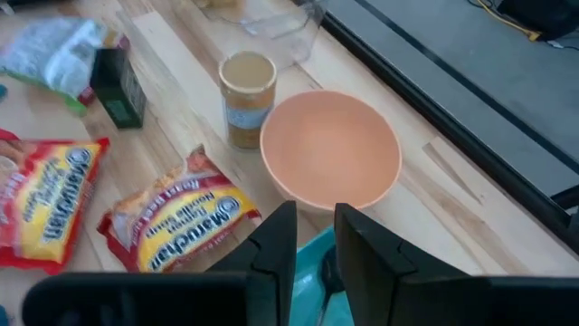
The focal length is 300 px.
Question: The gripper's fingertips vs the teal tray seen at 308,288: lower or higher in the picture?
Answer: higher

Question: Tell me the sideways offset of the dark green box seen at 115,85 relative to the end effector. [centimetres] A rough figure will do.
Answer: 19 centimetres left

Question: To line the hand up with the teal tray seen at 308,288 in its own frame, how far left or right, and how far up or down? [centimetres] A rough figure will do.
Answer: 1 centimetre right / 17 centimetres down

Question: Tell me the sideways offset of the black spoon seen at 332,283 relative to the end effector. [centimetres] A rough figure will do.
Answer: 3 centimetres right

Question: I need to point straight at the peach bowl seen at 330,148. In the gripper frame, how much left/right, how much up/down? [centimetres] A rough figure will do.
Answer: 4 centimetres right / 6 centimetres down

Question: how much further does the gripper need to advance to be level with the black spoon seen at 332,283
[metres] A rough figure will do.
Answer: 0.14 metres

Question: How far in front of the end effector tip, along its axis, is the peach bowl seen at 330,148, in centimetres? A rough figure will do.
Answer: 26 centimetres

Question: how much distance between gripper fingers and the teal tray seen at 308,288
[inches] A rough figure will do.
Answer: 8 inches

